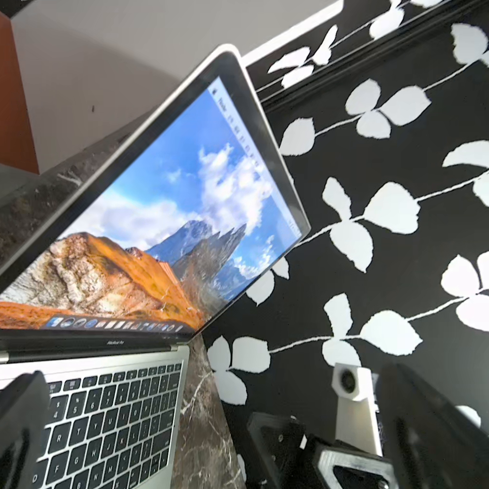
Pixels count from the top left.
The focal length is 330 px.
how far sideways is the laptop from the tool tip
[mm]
Left 79 mm.
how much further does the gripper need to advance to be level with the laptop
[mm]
109 mm.
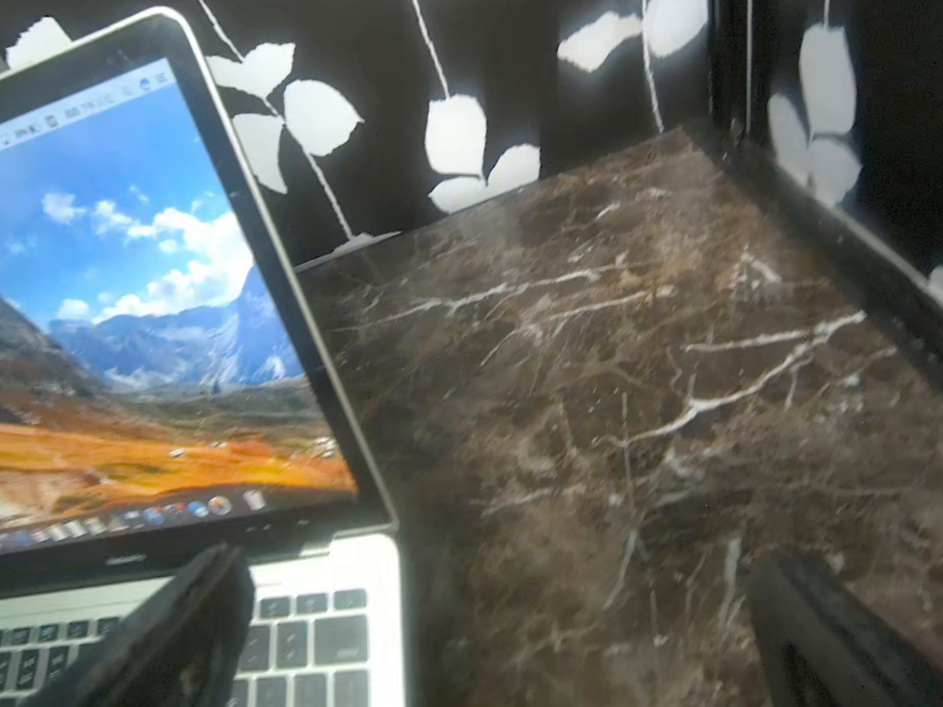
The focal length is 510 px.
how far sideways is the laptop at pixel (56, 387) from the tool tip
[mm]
Left 195 mm.
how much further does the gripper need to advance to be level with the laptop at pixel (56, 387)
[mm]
118 mm.
